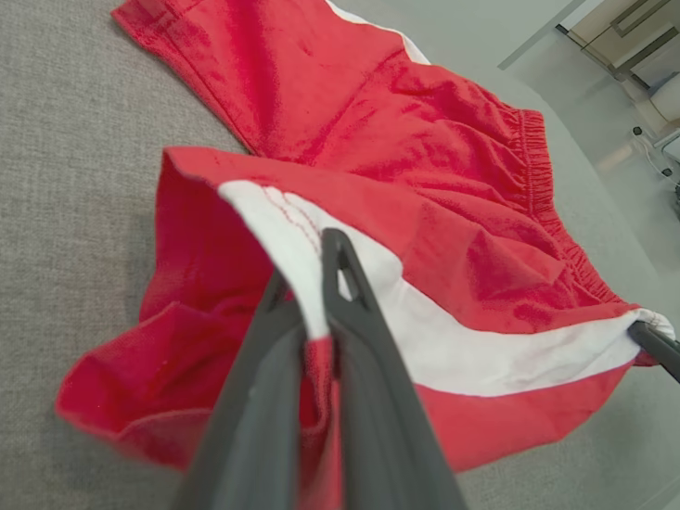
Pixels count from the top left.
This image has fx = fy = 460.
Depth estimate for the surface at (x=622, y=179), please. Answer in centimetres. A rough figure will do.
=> about 239 centimetres
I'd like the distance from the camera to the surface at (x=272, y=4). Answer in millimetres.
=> about 209 millimetres
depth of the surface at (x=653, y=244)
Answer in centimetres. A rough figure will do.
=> about 211 centimetres
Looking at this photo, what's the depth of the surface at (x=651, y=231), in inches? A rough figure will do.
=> about 87 inches
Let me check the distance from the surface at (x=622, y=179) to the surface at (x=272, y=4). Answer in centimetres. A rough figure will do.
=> about 265 centimetres
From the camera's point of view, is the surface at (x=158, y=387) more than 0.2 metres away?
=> no
